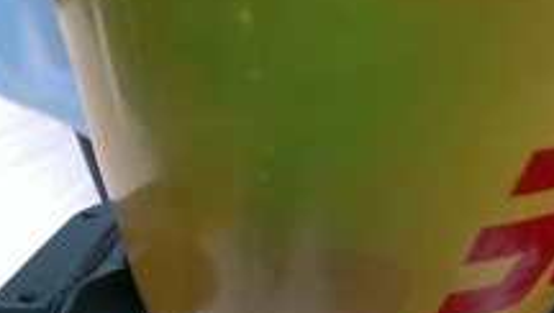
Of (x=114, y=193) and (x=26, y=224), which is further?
(x=26, y=224)

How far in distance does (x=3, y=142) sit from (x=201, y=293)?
15.06 inches

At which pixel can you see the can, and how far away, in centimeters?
(344, 132), 4.4 centimeters

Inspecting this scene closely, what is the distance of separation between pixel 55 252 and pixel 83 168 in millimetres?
314

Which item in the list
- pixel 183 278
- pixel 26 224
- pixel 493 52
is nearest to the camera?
pixel 493 52

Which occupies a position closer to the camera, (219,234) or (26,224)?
(219,234)

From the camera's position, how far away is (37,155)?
15.25 inches

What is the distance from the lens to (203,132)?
4.8cm

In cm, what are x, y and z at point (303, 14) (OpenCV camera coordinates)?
(0.2, -1.0, 3.9)

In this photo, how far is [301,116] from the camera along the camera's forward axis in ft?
0.144

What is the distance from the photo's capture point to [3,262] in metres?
0.319

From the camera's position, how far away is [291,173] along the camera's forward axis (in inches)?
1.86

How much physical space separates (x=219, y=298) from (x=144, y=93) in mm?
25

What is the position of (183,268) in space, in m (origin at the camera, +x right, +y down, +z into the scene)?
(-0.010, 0.012, 0.061)

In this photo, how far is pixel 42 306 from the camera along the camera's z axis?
0.217 feet

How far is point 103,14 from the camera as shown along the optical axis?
0.047 meters

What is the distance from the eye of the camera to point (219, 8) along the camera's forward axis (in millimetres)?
41
